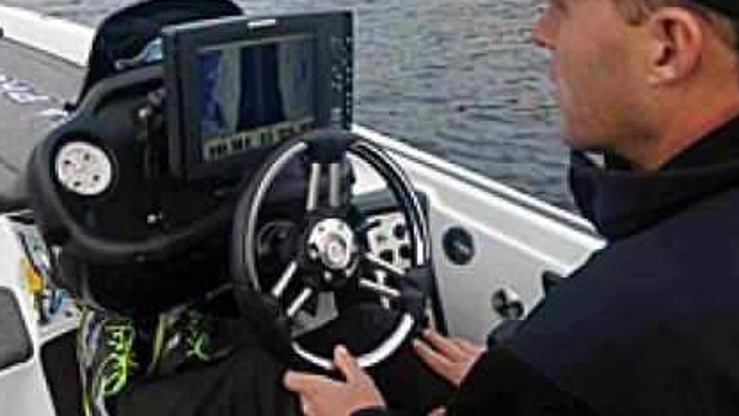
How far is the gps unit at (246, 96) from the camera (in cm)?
143.8
